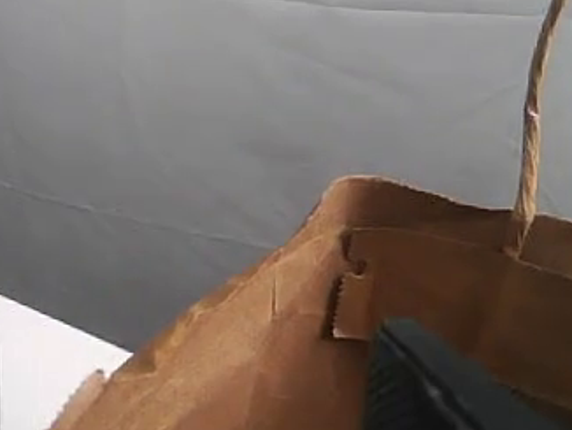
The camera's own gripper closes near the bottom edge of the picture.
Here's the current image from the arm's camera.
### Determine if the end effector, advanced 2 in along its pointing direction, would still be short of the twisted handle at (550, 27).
yes

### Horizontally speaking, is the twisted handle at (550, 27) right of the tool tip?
yes

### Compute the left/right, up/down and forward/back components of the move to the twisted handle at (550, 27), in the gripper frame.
3.9 in right; 1.3 in up; 5.0 in forward

